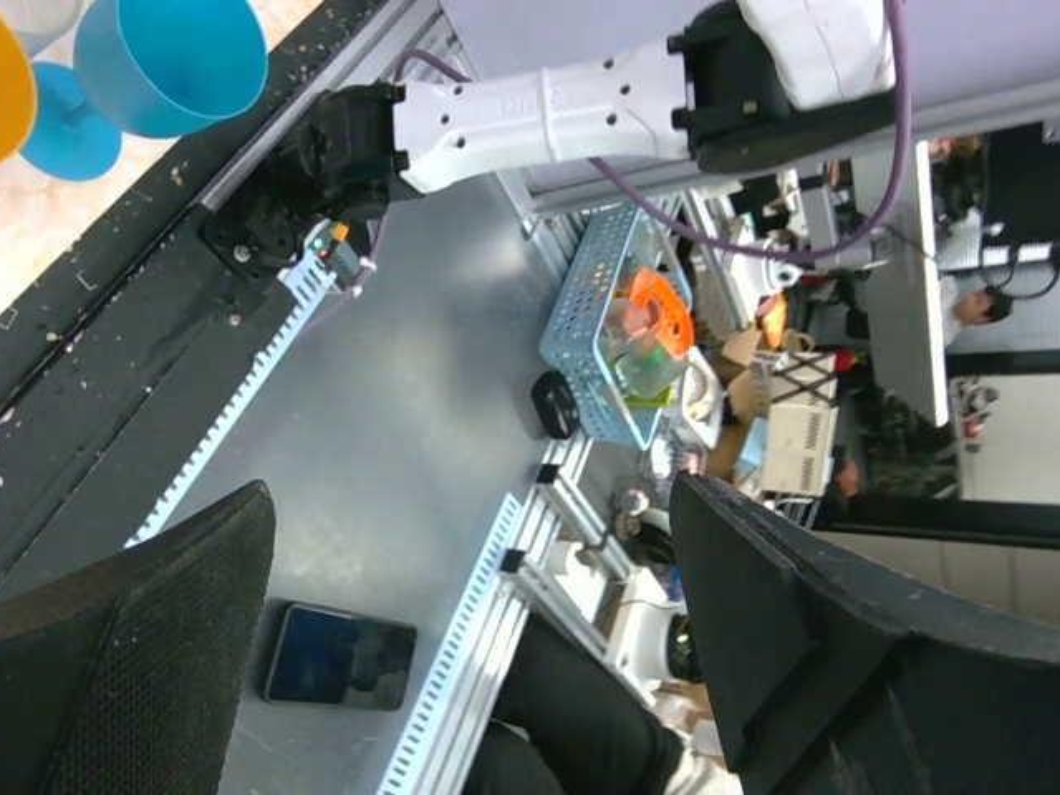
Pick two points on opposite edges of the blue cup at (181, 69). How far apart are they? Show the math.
Real span ≈ 9.7 cm
Edges: (75, 69), (267, 69)
Span in pixels = 267 - 75 = 192 px
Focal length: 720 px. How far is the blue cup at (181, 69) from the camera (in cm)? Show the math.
Distance from the camera = focal length · real span / span in pixels = 720 · 9.7 / 192 = 36.4 cm
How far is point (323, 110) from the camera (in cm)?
50.9
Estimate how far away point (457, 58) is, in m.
0.798
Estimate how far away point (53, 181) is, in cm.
46.3
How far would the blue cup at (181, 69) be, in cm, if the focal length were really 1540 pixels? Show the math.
Distance from the camera = focal length · real span / span in pixels = 1540 · 9.7 / 192 = 77.8 cm
